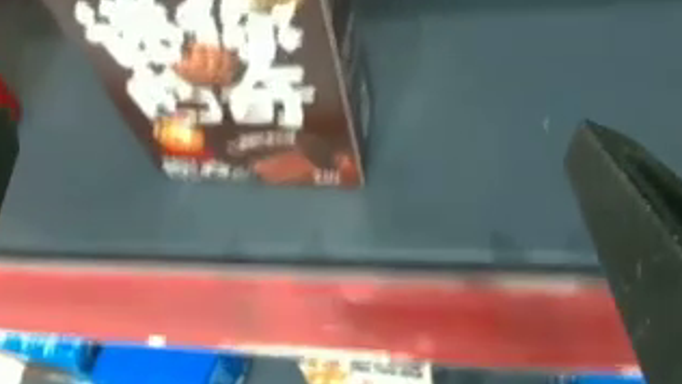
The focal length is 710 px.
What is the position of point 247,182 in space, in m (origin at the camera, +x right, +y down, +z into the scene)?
(-0.041, -0.004, 0.308)

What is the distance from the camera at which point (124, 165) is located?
321mm

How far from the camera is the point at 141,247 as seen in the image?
298 millimetres

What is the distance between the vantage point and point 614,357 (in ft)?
0.936

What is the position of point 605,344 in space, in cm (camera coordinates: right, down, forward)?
(9.7, 5.6, 28.2)

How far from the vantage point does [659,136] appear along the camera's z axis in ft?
0.974

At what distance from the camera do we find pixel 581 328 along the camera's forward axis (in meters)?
0.279

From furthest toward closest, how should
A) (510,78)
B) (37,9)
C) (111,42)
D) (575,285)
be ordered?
(37,9)
(510,78)
(575,285)
(111,42)

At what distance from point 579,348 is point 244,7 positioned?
0.181 meters

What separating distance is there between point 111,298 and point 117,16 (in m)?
0.140

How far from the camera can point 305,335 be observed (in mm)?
300

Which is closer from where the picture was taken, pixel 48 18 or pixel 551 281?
pixel 551 281

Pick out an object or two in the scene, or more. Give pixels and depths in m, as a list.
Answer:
- dark brown box (216, 18): 0.211 m

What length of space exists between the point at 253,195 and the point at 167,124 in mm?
54

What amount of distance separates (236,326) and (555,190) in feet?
0.460

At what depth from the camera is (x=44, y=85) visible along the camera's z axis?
35.1 cm

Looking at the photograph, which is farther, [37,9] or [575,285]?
[37,9]

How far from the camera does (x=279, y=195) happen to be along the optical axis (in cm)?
30.3
